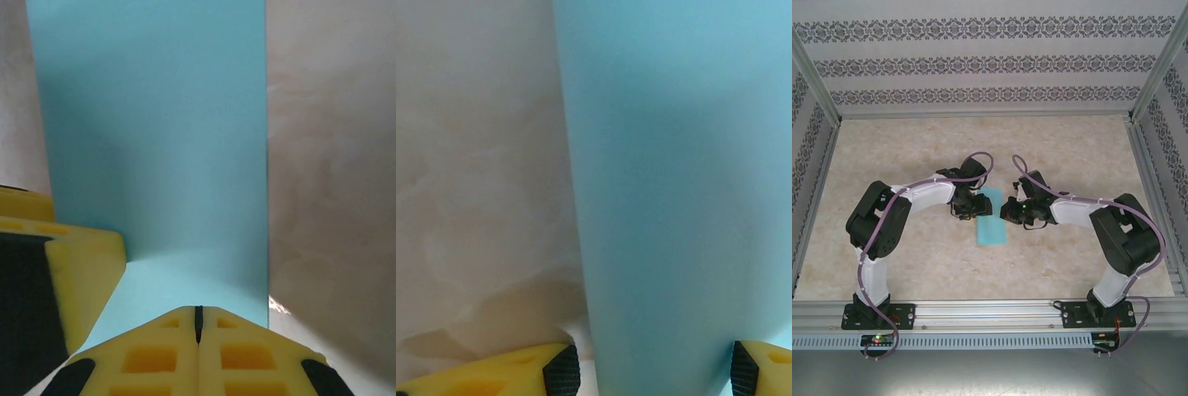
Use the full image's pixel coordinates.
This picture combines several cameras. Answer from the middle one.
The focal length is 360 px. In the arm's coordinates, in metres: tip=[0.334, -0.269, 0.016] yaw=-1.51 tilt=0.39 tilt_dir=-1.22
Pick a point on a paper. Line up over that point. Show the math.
Paper: at (728, 166)
Spot straight below the gripper: (648, 351)
Error right in the image ≈ 0.019 m
Error up in the image ≈ 0.048 m
Image right, in the arm's axes = (cos(yaw), sin(yaw)) = (cos(-1.51), sin(-1.51)) = (0.061, -0.998)
Image up, in the arm's axes = (-sin(yaw), cos(yaw)) = (0.998, 0.061)
Move = error right × image right + error up × image up = 0.019 × (0.061, -0.998) + 0.048 × (0.998, 0.061) = (0.049, -0.016) m
Goal = tip + move = (0.334, -0.269) + (0.049, -0.016) = (0.383, -0.285) m
Distance to move = √(0.049² + (-0.016)²) = 0.052 m
Already lined up (within 0.02 m)? 0.052 ≥ 0.02, so no
